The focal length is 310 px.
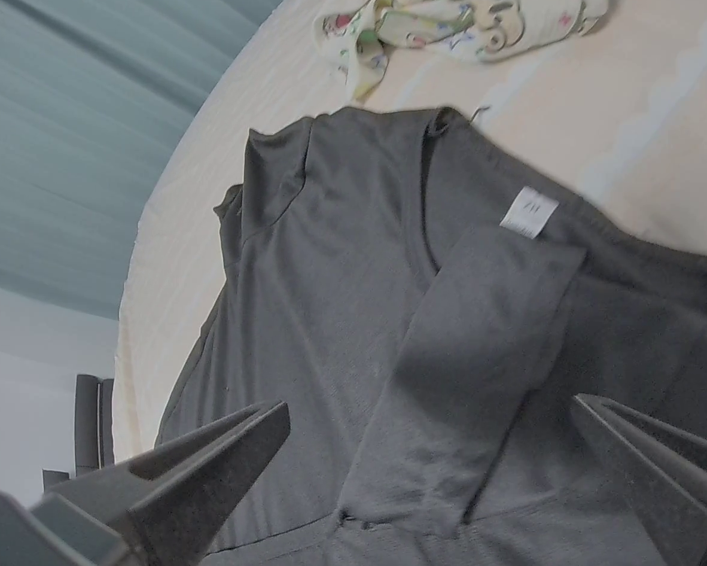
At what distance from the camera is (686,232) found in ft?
0.24

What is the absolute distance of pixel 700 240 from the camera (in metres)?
0.07

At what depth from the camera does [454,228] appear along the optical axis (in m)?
0.15

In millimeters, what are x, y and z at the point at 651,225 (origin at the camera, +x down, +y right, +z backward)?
(-21, 116, -85)

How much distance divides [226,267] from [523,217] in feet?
0.90

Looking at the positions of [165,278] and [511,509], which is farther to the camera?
[165,278]

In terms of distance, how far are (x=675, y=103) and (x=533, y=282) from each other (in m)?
0.11

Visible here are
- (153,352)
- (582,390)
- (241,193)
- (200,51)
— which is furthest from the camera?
(200,51)

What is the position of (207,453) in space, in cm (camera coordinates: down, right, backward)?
(3.9, -3.5, -6.6)

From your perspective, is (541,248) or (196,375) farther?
(196,375)

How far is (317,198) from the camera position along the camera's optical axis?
246 mm

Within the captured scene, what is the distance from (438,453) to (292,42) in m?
0.64

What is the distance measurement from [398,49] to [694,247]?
268mm

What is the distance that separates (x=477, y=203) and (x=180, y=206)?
2.289 feet

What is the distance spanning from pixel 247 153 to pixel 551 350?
34.6cm

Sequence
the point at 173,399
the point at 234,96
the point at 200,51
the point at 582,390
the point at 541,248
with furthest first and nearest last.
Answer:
1. the point at 200,51
2. the point at 234,96
3. the point at 173,399
4. the point at 541,248
5. the point at 582,390

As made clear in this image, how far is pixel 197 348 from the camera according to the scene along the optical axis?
1.106 feet

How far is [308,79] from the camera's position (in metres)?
0.35

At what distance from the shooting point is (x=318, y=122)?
244 mm

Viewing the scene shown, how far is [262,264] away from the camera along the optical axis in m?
0.27

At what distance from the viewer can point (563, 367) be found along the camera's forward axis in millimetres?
95

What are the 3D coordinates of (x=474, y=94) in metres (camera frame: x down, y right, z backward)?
(-0.116, 0.070, -0.159)
